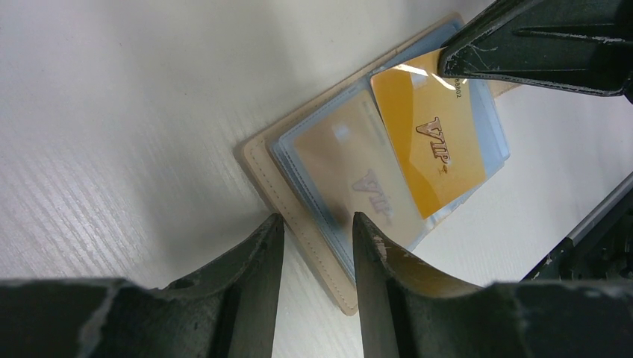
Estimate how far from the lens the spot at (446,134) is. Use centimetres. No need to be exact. 18 centimetres
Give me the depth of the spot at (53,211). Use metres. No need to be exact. 0.11 metres
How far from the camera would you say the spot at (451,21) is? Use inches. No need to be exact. 7 inches
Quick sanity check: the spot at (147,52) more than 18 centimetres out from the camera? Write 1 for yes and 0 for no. 0
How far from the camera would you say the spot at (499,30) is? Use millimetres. 148 millimetres
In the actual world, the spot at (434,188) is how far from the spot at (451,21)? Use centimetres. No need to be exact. 10 centimetres
